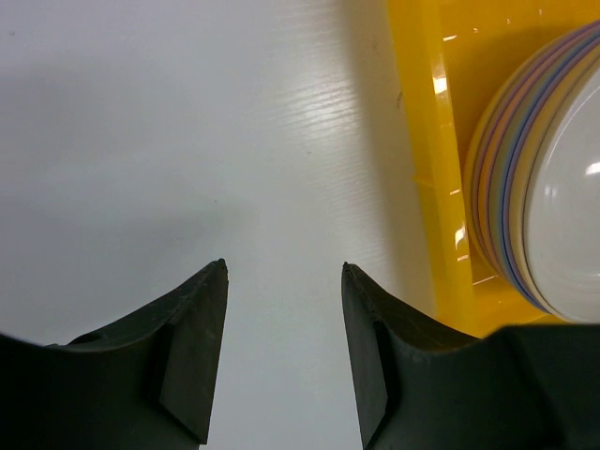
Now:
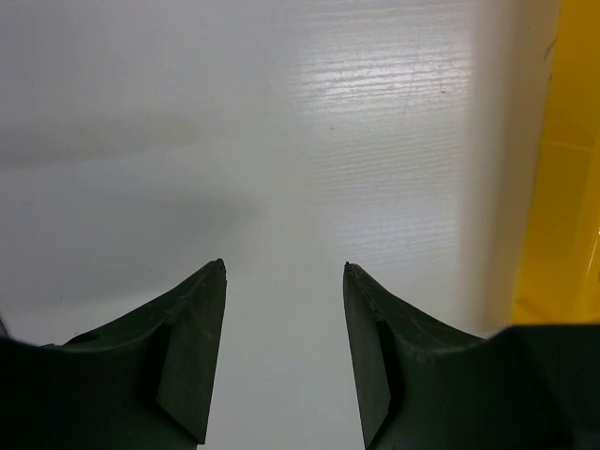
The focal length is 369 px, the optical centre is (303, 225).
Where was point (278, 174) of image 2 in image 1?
[178, 247]
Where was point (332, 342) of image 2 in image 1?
[267, 382]
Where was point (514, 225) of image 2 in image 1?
[414, 252]
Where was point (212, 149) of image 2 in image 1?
[115, 236]
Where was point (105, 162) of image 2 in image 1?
[27, 262]
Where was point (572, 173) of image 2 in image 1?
[433, 207]
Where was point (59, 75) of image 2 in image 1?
out of view
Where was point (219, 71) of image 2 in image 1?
[107, 174]
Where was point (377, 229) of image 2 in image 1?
[281, 277]
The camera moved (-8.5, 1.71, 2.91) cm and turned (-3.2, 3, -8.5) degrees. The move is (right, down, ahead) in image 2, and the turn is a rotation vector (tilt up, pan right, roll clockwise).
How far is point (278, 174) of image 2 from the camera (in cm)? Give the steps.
Match in image 1: (178, 247)
Lens distortion: small
With the camera's turn undone = (178, 247) rotated by (3.2, -3, 8.5) degrees = (156, 206)
Parallax in x = 156 − 278 = -122 px
Pixels from centre = 156 − 303 = -147 px
Depth = (focal length × move right − pixels from centre × move ahead) ÷ parallax = (369 × (-8.5) − (-147) × 2.91) ÷ (-122) = (-3136.5 − (-427.77)) ÷ (-122) = -2708.73 ÷ (-122) = 22.2 cm
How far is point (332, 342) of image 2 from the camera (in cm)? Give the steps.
Match in image 1: (267, 382)
Lens distortion: small
With the camera's turn undone = (267, 382) rotated by (3.2, -3, 8.5) degrees = (227, 351)
Parallax in x = 227 − 332 = -105 px
Pixels from centre = 227 − 303 = -76 px
Depth = (focal length × move right − pixels from centre × move ahead) ÷ parallax = (369 × (-8.5) − (-76) × 2.91) ÷ (-105) = (-3136.5 − (-221.16)) ÷ (-105) = -2915.34 ÷ (-105) = 27.8 cm
